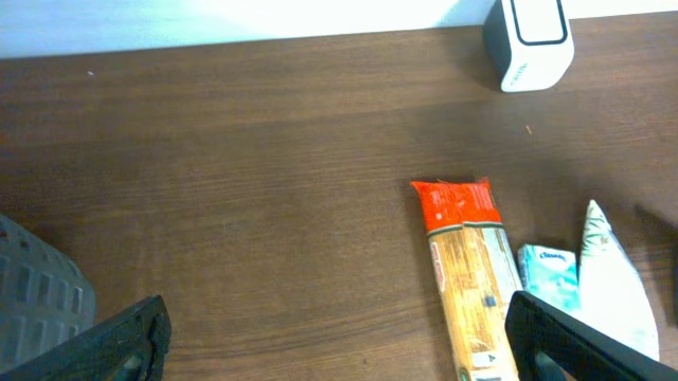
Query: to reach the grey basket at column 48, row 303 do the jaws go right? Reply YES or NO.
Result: NO.
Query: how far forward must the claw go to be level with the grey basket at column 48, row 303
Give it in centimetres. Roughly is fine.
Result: 12 cm.
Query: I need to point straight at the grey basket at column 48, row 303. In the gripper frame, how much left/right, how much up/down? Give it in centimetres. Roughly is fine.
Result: Left 21 cm, down 11 cm.
